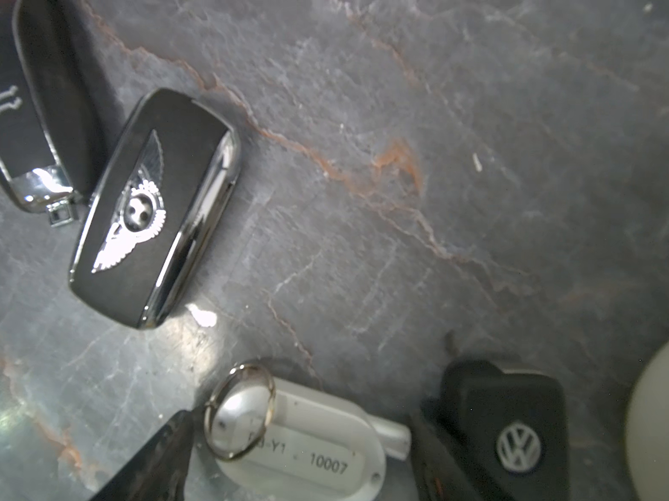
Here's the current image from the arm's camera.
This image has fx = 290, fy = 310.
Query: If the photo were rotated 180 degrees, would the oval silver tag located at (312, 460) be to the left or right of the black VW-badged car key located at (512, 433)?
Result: right
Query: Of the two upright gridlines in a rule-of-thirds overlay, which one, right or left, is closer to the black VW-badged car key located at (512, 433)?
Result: right
